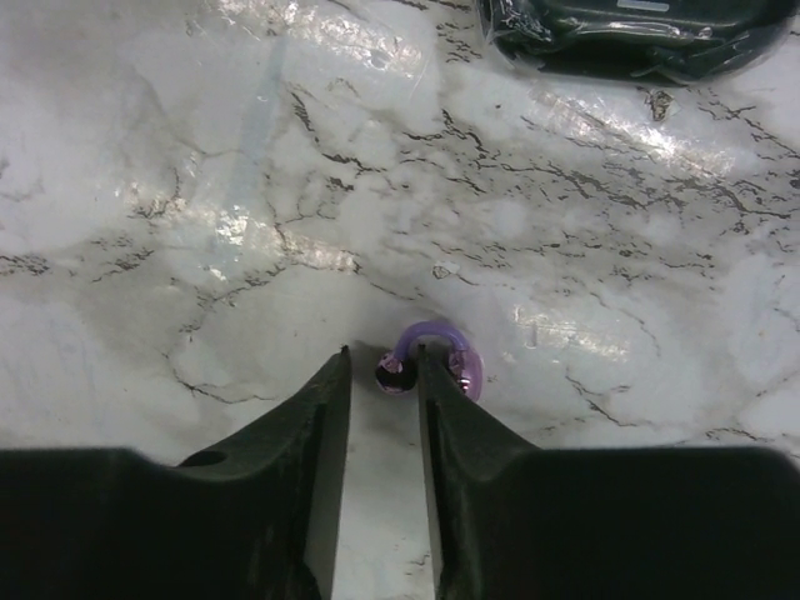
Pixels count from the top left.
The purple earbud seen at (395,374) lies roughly 0.4 cm from the fingertips.
